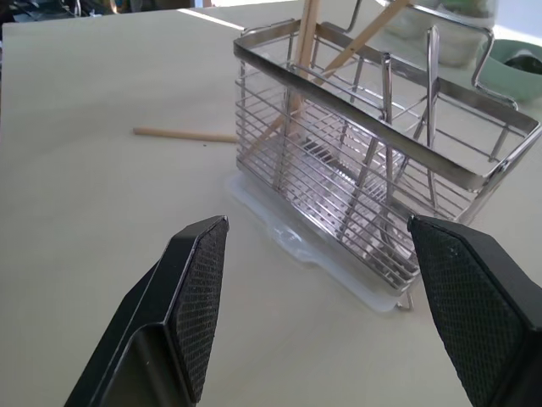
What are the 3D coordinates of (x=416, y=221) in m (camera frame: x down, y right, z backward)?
(0.005, 0.044, -0.098)

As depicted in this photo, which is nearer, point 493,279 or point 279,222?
point 493,279

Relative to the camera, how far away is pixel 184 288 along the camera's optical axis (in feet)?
0.210

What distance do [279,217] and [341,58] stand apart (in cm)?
14.1

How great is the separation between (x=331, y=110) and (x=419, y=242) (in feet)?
0.415

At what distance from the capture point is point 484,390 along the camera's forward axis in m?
0.064

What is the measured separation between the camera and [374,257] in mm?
260

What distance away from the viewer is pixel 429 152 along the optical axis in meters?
0.170

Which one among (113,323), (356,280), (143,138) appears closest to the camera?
(113,323)

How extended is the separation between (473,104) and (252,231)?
7.56 inches

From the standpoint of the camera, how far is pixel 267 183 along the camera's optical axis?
0.320 metres

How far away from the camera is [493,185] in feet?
0.590

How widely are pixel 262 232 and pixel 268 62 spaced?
14.0 centimetres

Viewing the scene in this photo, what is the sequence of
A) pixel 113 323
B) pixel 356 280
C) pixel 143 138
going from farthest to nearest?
1. pixel 143 138
2. pixel 356 280
3. pixel 113 323

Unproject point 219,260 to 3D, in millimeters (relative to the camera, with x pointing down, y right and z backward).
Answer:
(16, -13, -93)

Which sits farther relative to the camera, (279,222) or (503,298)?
(279,222)

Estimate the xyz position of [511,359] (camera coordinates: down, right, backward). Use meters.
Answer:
(0.027, 0.043, -0.058)

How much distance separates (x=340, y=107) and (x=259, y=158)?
0.441ft

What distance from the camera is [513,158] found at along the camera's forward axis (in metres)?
0.170

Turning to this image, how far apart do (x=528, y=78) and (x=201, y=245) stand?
0.595m

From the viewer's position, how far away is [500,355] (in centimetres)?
6.1

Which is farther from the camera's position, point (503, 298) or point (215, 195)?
point (215, 195)

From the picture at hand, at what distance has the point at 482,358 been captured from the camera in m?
0.065
